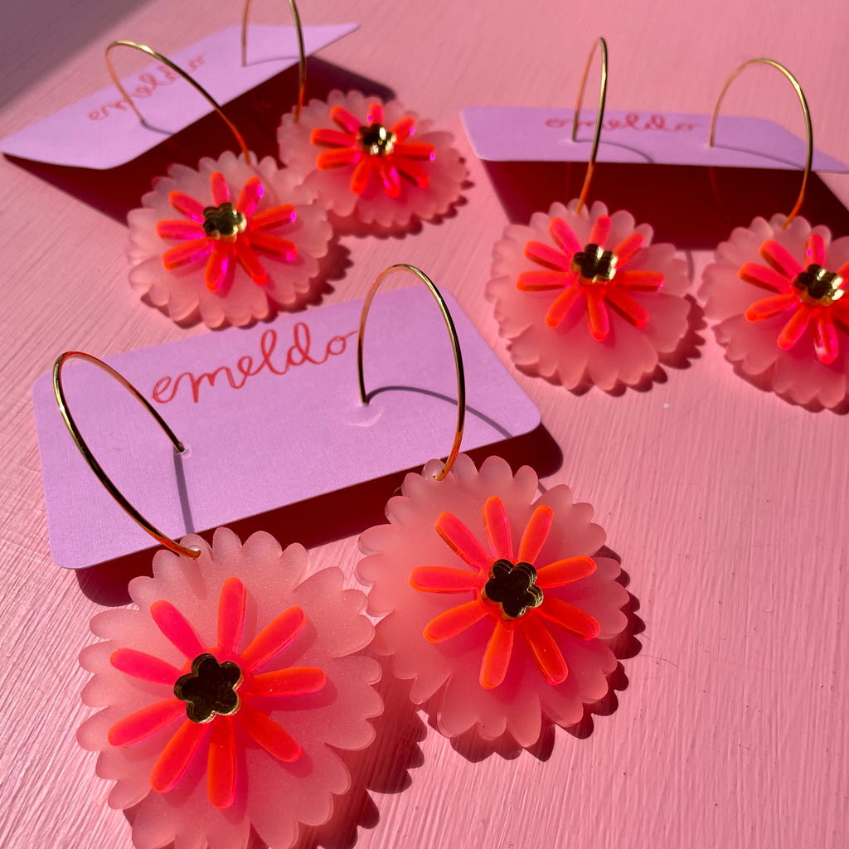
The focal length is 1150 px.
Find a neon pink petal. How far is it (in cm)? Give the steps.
Pixel: (221, 764)
Edge pixels: (220, 807), (222, 716)
Size in the image = √((222 − 220)² + (807 − 716)²) = 91 px
Actual size ≈ 1.3 cm
Distance from the camera = focal length × actual size / size in the image = 1150 × 1.3 / 91 = 16.4 cm
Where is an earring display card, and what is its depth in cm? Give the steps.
Pixel: (264, 419)
Edge pixels: (43, 477), (498, 361)
Size in the image = √((498 − 43)² + (477 − 361)²) = 470 px
Actual size ≈ 8.6 cm
Distance from the camera = focal length × actual size / size in the image = 1150 × 8.6 / 470 = 21.0 cm
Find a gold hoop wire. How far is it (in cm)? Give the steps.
Pixel: (453, 346)
Edge pixels: (385, 269), (458, 453)
Size in the image = √((458 − 385)² + (453 − 269)²) = 198 px
Actual size ≈ 3.3 cm
Distance from the camera = focal length × actual size / size in the image = 1150 × 3.3 / 198 = 19.2 cm
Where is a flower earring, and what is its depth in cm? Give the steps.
Pixel: (489, 589)
Edge pixels: (377, 279), (540, 731)
Size in the image = √((540 − 377)² + (731 − 279)²) = 480 px
Actual size ≈ 7.8 cm
Distance from the camera = focal length × actual size / size in the image = 1150 × 7.8 / 480 = 18.7 cm
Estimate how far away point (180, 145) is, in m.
0.267
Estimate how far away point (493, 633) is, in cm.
18.4
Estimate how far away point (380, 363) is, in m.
0.220
